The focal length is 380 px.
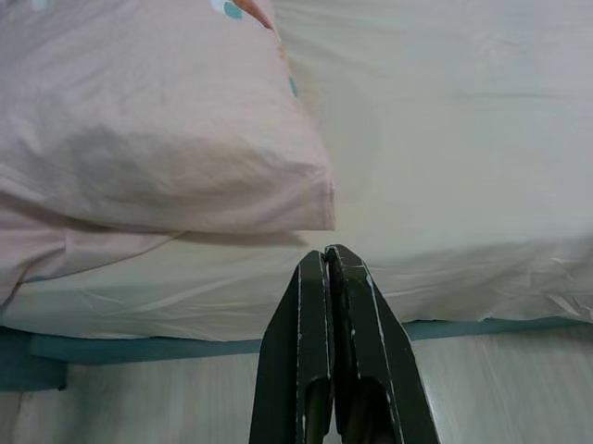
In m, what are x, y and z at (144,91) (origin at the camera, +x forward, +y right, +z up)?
(0.296, -0.124, 0.103)

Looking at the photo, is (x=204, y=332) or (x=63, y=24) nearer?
(x=63, y=24)

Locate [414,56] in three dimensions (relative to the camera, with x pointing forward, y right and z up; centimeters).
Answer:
(49.1, 15.3, 21.6)

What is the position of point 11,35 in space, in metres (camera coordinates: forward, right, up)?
(0.328, -0.254, 0.163)

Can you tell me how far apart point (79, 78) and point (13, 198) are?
0.11m

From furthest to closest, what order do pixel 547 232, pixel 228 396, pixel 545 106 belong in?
pixel 228 396 > pixel 545 106 > pixel 547 232

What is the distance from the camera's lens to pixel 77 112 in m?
0.28

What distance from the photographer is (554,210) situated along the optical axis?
400mm

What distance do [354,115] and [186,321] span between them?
314 mm

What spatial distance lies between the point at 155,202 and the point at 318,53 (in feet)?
0.99

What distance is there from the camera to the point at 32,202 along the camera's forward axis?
0.30 metres

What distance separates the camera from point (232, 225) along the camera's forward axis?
341mm

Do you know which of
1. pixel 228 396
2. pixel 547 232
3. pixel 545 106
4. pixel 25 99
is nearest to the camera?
pixel 25 99

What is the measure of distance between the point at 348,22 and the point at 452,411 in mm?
705

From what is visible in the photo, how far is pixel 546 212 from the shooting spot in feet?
1.31

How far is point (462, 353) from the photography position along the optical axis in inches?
29.81

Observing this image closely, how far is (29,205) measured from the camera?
12.36 inches

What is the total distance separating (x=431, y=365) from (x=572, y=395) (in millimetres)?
315

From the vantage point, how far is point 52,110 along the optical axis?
28.3cm

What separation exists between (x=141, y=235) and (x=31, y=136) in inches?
4.97

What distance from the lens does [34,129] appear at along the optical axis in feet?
0.92

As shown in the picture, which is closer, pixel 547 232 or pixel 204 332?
pixel 547 232
